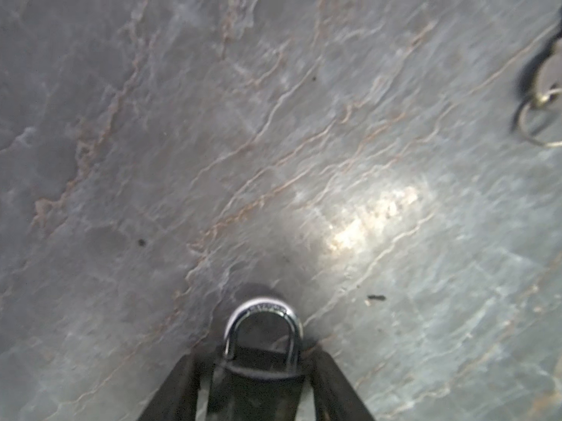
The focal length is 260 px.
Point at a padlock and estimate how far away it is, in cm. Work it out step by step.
Location: (257, 381)
Edge pixels: (215, 361), (304, 381)
Apparent span = sqrt((304 - 215)^2 + (381 - 361)^2) = 91 px
Physical span ≈ 3.1 cm
Depth = focal length * physical span / apparent span = 260 * 3.1 / 91 = 8.9 cm
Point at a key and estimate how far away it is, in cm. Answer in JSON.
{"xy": [554, 72], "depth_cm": 7.2}
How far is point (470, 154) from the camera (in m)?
0.080
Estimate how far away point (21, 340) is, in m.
0.096
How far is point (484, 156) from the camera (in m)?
0.080
